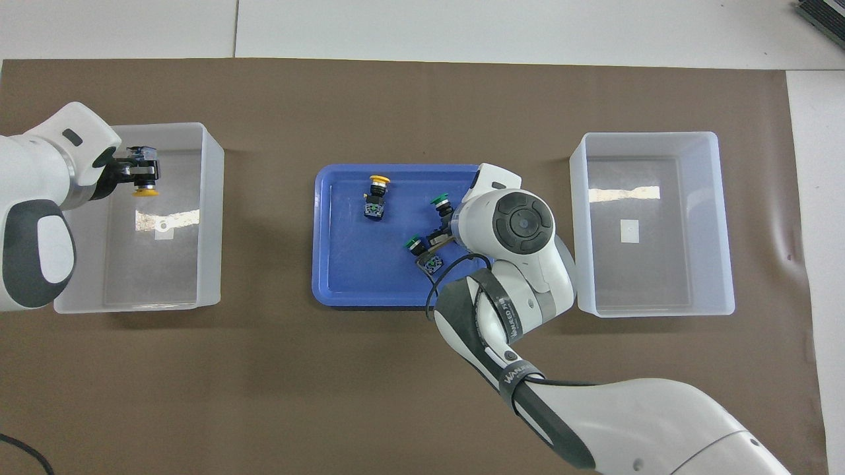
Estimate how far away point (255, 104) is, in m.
0.914
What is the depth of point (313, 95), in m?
0.922
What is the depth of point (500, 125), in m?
0.919
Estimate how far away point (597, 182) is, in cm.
89.4
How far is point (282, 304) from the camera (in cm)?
85.8
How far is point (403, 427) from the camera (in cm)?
82.9
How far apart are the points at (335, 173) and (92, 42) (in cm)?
58.9
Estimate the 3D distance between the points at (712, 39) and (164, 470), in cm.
135.8
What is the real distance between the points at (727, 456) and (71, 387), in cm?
100.0
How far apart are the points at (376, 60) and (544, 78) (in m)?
0.348
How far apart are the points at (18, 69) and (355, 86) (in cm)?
69.4
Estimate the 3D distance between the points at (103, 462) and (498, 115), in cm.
98.3
